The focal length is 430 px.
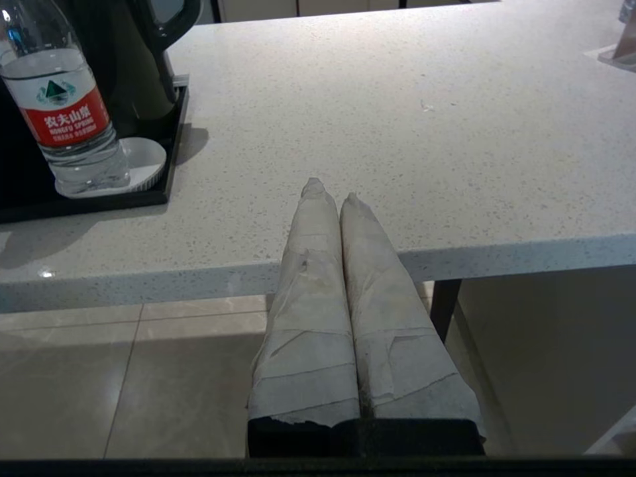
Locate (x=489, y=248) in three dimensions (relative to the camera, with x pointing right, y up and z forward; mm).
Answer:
(133, -8, 335)

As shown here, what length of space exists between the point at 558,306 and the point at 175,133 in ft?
2.30

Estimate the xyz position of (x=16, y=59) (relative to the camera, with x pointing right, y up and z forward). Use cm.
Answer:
(-22.1, 13.1, 30.2)

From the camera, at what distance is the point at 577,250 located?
1.135 ft

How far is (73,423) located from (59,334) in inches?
12.92

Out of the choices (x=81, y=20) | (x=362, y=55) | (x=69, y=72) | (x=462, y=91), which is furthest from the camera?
(x=362, y=55)

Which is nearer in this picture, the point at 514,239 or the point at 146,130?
the point at 514,239

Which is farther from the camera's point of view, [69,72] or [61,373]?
[61,373]

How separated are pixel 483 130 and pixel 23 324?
154.1 centimetres

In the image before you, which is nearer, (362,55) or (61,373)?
(362,55)

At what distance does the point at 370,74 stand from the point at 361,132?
14.8cm

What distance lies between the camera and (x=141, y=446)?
109.6 centimetres

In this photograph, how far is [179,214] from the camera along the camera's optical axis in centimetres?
37.2

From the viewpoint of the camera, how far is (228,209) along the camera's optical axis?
1.226 feet

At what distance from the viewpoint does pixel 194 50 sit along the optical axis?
0.66 meters

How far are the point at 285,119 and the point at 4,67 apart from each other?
267 mm

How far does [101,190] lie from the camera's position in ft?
1.22

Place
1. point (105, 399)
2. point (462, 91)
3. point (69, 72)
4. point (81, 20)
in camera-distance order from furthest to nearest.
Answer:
point (105, 399), point (462, 91), point (81, 20), point (69, 72)

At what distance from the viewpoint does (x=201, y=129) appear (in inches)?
18.87

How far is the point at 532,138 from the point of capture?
0.44 m

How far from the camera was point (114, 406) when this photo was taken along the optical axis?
117.8 cm

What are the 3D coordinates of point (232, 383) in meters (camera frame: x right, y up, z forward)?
(-0.246, -0.420, 1.216)

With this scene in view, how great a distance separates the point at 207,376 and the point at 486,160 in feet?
3.51
